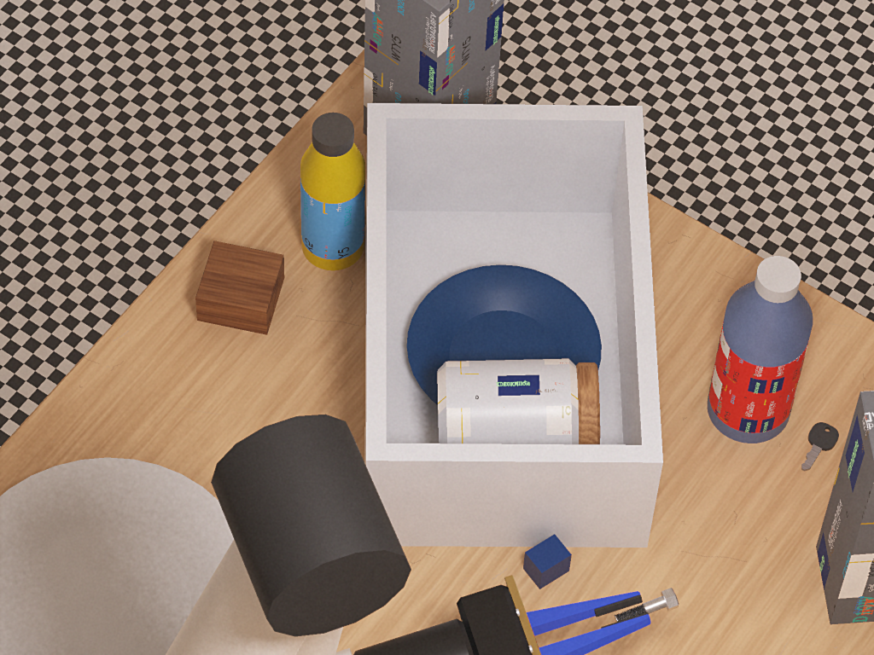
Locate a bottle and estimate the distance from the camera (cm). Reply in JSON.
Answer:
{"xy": [333, 194], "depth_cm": 214.7}

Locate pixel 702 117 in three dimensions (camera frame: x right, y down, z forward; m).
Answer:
(0.304, -0.241, 3.418)

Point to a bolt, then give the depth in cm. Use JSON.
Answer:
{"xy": [651, 605], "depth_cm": 194.1}

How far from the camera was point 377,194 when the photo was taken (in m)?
2.122

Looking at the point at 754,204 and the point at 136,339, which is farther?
the point at 754,204

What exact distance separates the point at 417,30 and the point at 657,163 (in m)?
1.271

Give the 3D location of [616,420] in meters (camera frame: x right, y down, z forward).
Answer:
(0.130, 0.067, 2.163)

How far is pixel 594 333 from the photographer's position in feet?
7.161

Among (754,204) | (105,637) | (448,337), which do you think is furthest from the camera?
(754,204)

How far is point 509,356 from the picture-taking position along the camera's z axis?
218.6 cm

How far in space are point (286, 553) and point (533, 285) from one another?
2.034ft

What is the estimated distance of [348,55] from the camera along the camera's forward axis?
3452mm

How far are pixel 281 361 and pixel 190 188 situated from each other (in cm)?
118.2

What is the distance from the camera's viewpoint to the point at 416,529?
6.841 feet

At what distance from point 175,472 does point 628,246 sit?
1.179ft

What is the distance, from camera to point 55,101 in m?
3.403

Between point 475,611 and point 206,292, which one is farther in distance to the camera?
point 206,292

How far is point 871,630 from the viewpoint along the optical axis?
81.91 inches

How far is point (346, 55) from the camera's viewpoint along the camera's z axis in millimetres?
3451
